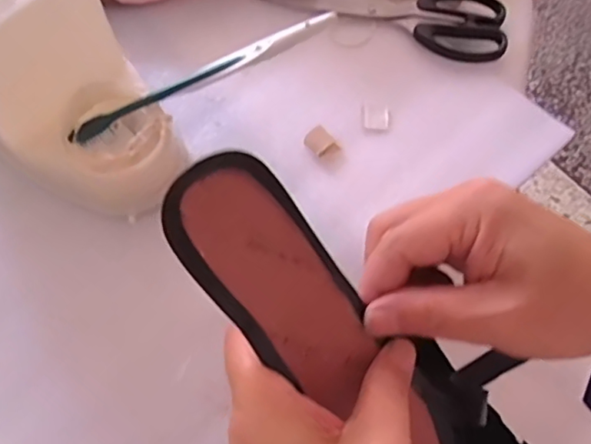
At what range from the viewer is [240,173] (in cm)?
23.4

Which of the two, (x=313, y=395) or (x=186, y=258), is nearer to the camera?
(x=186, y=258)

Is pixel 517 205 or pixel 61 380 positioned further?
pixel 61 380

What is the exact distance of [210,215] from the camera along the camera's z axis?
0.232 meters

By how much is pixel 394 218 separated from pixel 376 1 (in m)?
0.255

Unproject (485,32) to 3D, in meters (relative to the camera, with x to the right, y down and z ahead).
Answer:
(0.148, -0.149, 0.445)

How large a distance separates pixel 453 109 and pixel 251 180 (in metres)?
0.233

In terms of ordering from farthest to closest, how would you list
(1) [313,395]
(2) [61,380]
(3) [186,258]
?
(2) [61,380] > (1) [313,395] > (3) [186,258]

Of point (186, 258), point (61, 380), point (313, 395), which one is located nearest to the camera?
point (186, 258)

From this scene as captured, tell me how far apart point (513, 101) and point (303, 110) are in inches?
6.18

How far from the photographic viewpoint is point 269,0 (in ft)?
1.508

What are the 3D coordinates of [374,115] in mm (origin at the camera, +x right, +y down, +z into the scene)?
(56, -77, 406)

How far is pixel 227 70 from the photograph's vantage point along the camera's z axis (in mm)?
354

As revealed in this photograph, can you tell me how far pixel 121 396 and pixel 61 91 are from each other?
187 millimetres

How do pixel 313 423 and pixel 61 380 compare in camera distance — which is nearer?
pixel 313 423

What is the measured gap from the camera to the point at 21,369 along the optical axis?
32.3 cm

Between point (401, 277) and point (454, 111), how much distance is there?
0.651 ft

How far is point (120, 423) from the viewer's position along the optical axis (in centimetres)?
31.7

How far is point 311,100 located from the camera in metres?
0.407

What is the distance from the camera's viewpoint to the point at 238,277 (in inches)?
9.45

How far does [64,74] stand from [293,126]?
0.156 m

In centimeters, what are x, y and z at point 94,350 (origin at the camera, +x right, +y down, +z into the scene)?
(-12.2, 7.7, 33.1)

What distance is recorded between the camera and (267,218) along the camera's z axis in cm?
24.2
